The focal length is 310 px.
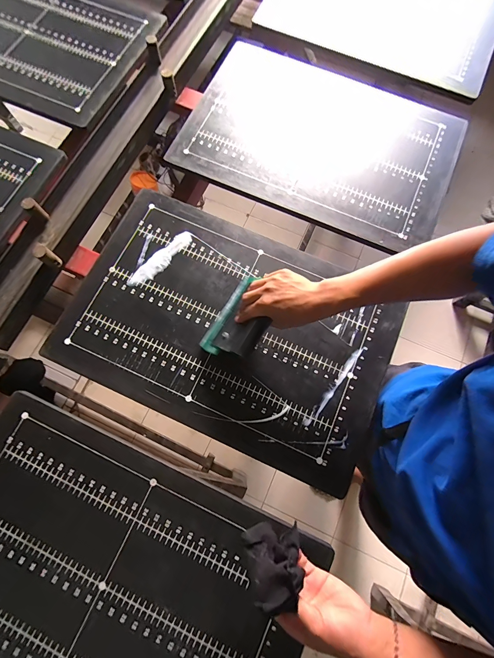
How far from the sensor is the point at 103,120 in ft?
2.37

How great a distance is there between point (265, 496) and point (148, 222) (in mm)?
1212

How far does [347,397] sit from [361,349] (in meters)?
0.10

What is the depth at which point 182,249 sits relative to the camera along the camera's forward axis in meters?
0.62

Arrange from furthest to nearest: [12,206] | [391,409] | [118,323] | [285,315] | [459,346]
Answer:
[459,346]
[12,206]
[118,323]
[391,409]
[285,315]

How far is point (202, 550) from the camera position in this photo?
485 mm

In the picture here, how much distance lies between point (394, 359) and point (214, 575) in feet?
4.45

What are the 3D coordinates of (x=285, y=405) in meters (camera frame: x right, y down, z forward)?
(0.069, 0.138, 0.550)

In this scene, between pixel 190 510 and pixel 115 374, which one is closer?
pixel 190 510

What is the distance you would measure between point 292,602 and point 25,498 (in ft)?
1.44

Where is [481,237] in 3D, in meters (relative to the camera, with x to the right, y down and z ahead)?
(0.283, -0.111, 0.370)

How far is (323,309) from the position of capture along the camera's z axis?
45.6cm

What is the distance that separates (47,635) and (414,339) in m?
1.64

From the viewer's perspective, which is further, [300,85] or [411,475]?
[300,85]

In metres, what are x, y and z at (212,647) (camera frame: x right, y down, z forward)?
(-0.051, 0.474, 0.456)

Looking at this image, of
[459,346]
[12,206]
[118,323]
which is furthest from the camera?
[459,346]

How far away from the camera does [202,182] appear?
0.70 meters

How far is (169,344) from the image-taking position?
0.57m

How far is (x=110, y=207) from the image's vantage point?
1.57 meters

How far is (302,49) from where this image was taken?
83.6 cm

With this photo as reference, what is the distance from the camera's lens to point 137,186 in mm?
1413

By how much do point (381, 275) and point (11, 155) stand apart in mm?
819

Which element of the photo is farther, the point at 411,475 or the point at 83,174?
the point at 83,174
